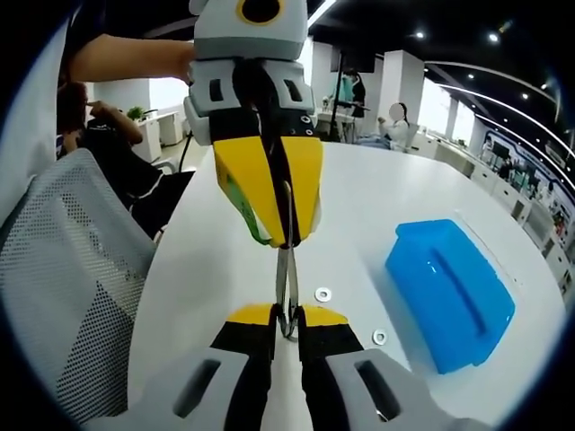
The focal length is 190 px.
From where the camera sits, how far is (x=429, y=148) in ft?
7.513

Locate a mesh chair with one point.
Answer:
(62, 269)

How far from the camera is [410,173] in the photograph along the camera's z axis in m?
0.480

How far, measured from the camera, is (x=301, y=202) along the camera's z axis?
74 millimetres

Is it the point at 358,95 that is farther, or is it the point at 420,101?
the point at 420,101

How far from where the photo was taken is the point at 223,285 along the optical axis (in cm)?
16.7

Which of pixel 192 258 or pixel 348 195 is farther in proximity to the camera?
pixel 348 195

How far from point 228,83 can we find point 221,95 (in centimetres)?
1.3

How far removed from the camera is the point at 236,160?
0.229 ft

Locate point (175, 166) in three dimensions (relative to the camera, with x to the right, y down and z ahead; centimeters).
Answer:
(-58.6, -27.4, 82.8)

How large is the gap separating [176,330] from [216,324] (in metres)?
0.038

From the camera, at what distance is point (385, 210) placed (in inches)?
11.64

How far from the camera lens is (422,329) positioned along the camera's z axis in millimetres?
127

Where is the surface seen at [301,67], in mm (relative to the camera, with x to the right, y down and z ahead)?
(9, -110, 105)

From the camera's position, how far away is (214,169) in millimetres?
384

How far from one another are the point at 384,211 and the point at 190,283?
29.9 centimetres

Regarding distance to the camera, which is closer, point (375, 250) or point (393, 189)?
point (375, 250)

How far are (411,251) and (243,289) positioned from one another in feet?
0.541
